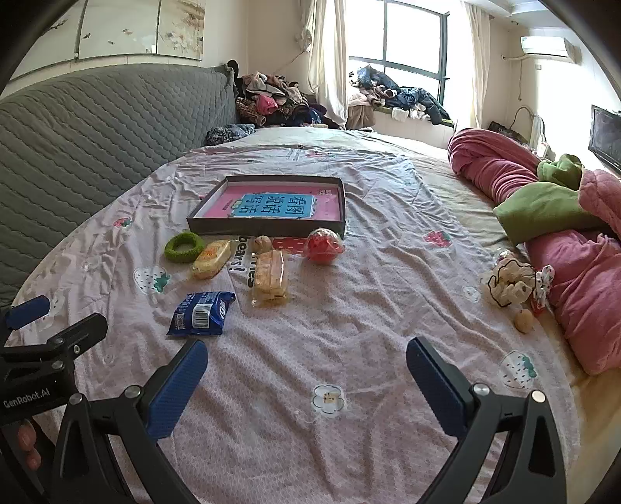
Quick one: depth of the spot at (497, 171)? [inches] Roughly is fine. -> The camera is 19 in from the spot at (497, 171).
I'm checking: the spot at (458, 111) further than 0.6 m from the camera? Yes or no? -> Yes
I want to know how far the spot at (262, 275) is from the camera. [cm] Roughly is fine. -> The camera is 28 cm from the spot at (262, 275).
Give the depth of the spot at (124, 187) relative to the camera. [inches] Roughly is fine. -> 26 in from the camera.
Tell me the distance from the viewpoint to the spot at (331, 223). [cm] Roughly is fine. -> Close to 38 cm.
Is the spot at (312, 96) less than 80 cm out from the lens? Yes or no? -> No
